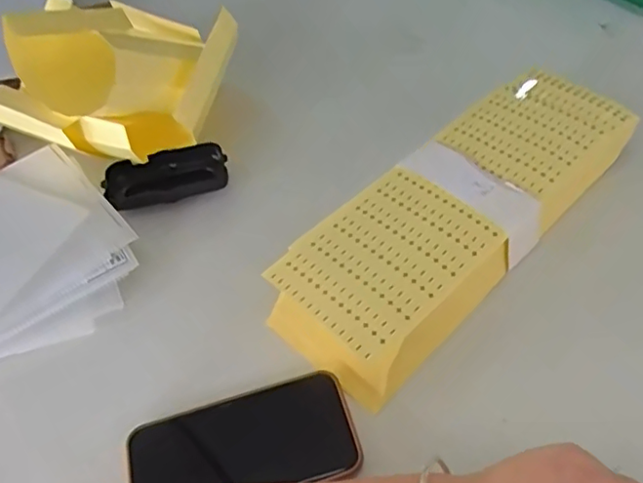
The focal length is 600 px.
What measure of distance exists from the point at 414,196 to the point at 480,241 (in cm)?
6.6

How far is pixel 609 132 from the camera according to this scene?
506 mm

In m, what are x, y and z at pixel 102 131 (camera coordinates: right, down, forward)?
(-0.193, -0.097, 0.533)

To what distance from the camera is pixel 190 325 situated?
54.7cm

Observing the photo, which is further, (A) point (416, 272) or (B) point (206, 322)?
(B) point (206, 322)

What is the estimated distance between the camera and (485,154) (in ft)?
1.630

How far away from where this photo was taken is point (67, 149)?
0.566 meters

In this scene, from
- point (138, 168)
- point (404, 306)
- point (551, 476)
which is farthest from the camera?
point (138, 168)

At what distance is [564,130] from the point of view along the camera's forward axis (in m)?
0.509

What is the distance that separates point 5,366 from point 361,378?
0.273 meters

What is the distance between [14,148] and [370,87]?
1.243 feet

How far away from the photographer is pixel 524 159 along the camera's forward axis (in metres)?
0.494

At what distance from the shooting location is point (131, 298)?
497 millimetres

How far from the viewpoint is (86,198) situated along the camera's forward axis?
0.510 metres

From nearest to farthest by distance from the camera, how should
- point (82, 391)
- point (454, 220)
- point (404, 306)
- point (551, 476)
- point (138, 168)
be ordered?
point (551, 476) < point (404, 306) < point (454, 220) < point (82, 391) < point (138, 168)

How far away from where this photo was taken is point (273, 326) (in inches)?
18.28

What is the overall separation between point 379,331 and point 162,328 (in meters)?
0.214

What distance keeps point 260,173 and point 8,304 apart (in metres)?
0.249

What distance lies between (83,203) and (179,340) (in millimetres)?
146

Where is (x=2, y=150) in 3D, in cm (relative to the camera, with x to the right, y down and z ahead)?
(-32.8, -9.3, 62.2)

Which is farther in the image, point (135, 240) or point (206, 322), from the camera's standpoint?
point (206, 322)

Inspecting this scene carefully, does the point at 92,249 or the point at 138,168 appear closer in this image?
the point at 92,249

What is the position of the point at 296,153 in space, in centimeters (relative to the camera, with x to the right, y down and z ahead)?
(-2.6, -9.1, 61.8)
